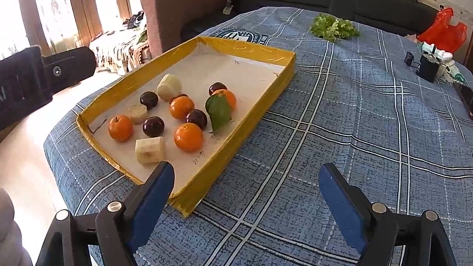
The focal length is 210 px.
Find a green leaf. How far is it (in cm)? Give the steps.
Position in the image: (218, 108)
Opposite edges: (214, 94), (223, 125)
Size in pixels = √((223 − 214)² + (125 − 94)²) = 32 px
Real size ≈ 4.1 cm
Distance = focal length × real size ÷ size in pixels = 210 × 4.1 ÷ 32 = 26.9 cm
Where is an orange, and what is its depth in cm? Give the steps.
Position in the image: (188, 136)
Opposite edges: (178, 127), (199, 148)
Size in pixels = √((199 − 178)² + (148 − 127)²) = 30 px
Real size ≈ 3.4 cm
Distance = focal length × real size ÷ size in pixels = 210 × 3.4 ÷ 30 = 23.8 cm
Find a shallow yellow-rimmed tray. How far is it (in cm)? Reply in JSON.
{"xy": [257, 72], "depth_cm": 37.3}
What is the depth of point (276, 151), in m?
0.235
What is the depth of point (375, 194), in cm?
17.6
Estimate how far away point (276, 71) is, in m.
0.373
